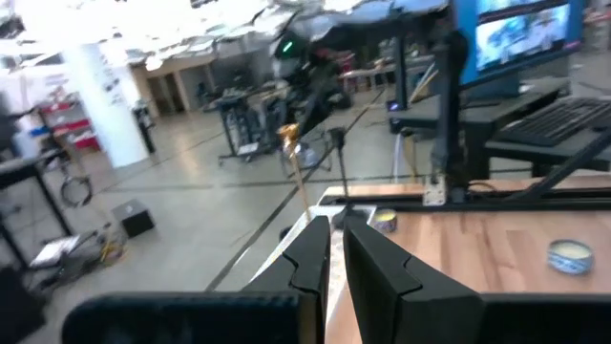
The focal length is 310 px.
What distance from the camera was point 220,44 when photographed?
4237 millimetres

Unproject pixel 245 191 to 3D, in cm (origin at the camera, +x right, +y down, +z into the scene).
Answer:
(-58.8, 16.2, 293.5)

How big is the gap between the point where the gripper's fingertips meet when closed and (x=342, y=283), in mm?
495

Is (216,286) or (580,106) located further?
(216,286)

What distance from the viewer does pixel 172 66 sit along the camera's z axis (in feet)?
16.509

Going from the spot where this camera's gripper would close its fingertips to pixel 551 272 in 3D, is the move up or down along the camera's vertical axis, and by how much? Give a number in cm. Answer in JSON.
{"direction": "down", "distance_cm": 14.0}

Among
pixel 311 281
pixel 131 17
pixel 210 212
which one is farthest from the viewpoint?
pixel 131 17

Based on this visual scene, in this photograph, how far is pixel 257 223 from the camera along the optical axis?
7.859ft

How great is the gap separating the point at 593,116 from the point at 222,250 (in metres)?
2.035

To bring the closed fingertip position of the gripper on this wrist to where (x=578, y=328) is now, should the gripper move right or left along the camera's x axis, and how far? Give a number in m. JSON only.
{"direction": "right", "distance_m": 0.022}

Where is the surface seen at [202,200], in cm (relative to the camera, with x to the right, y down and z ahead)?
(-100.6, 24.6, 296.0)

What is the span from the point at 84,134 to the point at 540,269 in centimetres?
524.2

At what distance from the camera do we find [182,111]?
5.277m

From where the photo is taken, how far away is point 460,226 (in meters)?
0.637

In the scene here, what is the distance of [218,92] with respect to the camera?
317.3cm

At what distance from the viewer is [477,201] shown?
67.8 cm

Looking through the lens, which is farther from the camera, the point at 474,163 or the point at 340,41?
the point at 474,163

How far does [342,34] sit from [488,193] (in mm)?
475

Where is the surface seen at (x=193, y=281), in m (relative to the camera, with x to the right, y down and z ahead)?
(-0.722, 0.674, 1.941)

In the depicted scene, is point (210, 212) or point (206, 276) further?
point (210, 212)

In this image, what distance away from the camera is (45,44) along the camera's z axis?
3659 mm

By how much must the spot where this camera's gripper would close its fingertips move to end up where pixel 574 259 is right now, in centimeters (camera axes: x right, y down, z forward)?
(39.8, 11.1, 35.8)

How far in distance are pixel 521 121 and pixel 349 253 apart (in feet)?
3.034

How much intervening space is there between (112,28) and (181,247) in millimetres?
3392

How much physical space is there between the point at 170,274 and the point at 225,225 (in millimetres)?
544

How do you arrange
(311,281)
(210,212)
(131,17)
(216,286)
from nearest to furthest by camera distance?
(311,281)
(216,286)
(210,212)
(131,17)

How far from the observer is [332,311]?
1.701 feet
